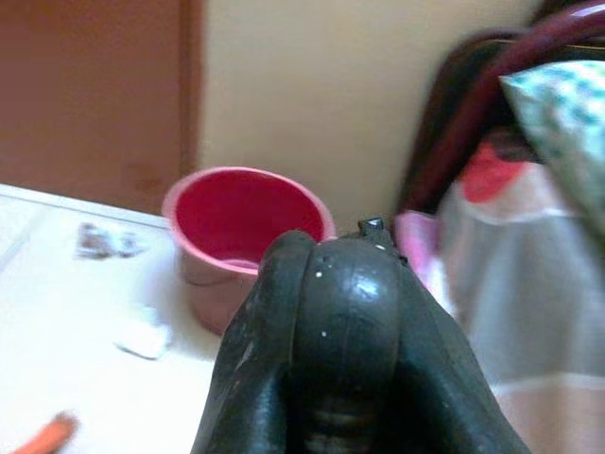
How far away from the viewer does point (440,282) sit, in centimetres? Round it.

60 centimetres

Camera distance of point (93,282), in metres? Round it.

0.86 metres

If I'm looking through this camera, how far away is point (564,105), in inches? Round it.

18 inches

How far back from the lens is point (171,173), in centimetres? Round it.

92 centimetres

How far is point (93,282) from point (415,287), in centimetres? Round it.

94 centimetres

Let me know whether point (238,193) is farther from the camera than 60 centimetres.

yes

